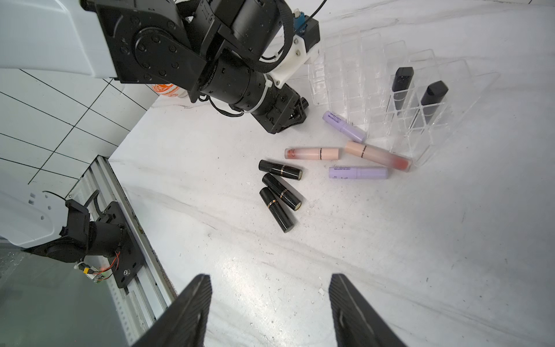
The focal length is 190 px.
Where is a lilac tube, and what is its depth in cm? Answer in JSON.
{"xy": [355, 134], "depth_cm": 31.7}
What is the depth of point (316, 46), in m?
0.25
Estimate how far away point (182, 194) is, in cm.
42.8
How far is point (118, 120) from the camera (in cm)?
60.0
